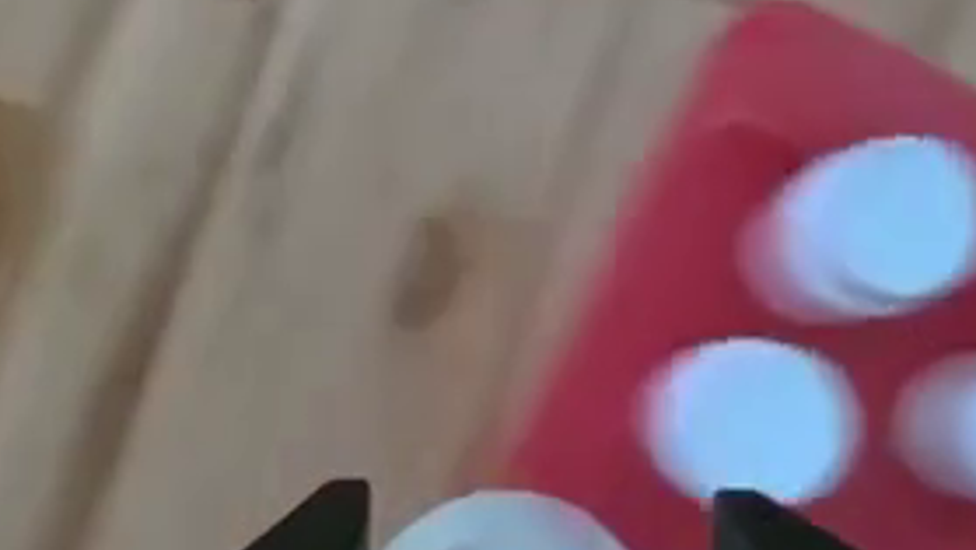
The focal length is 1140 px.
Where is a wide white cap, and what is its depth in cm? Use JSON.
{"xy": [872, 239], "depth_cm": 24.8}
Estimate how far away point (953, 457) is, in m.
0.289
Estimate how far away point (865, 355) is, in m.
0.320
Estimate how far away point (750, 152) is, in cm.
32.2
